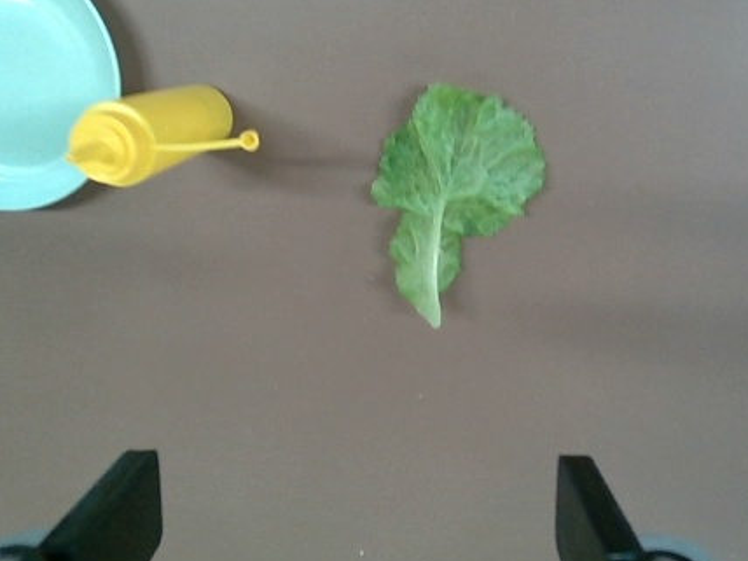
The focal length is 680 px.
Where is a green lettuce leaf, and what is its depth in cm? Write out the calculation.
Position in the image: (462, 170)
Opposite edges: (393, 257), (506, 107)
Size in pixels = √((506 - 393)² + (257 - 107)²) = 188 px
True size ≈ 13.7 cm
Distance from the camera = focal length × true size / size in pixels = 680 × 13.7 / 188 = 49.6 cm
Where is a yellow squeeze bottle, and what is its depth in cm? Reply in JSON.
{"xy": [128, 138], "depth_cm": 36.2}
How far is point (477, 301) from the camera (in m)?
0.536
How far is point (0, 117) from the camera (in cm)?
51.0
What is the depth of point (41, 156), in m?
0.515
